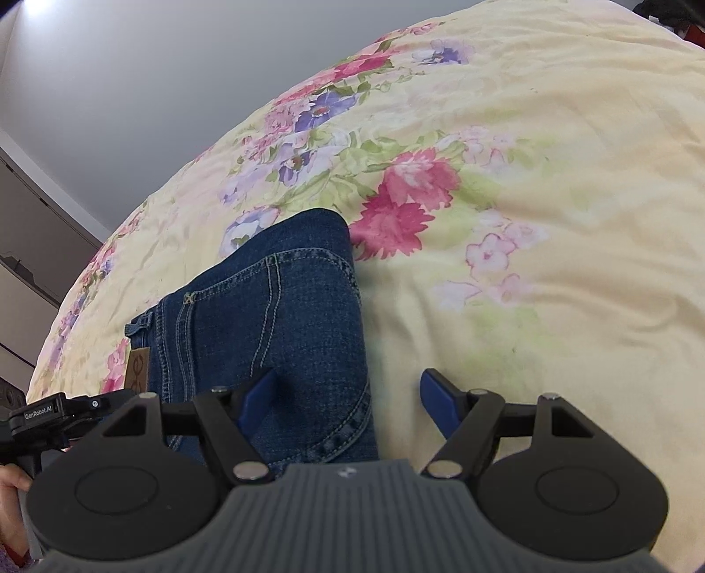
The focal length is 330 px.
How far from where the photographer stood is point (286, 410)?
0.140 m

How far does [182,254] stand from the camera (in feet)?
1.314

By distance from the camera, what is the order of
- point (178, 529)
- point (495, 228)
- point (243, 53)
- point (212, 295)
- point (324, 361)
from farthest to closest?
point (243, 53)
point (212, 295)
point (495, 228)
point (324, 361)
point (178, 529)

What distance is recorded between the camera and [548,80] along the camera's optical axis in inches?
8.09

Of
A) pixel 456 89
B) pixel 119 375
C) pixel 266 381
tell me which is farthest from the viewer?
pixel 119 375

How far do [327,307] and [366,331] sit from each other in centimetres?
2.9

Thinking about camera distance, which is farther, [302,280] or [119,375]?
[119,375]

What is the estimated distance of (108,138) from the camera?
1692 millimetres

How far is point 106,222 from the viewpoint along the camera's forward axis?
2402 millimetres

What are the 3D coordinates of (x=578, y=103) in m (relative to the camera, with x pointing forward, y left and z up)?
(0.176, -0.176, 0.150)

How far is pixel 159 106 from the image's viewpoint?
1.546 meters

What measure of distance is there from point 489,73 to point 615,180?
0.635 ft

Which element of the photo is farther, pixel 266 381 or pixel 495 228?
pixel 495 228

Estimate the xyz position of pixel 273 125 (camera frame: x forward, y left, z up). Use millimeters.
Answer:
(494, 129, 291)

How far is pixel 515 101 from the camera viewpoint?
8.23 inches

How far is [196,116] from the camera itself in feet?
5.364

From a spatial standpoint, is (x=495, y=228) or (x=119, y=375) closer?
(x=495, y=228)

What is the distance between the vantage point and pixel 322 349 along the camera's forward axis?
0.156 m

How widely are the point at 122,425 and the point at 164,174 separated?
250.1 cm

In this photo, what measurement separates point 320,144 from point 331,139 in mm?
14

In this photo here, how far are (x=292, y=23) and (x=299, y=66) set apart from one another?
25.6cm

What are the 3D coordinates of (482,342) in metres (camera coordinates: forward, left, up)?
(0.147, -0.062, -0.021)
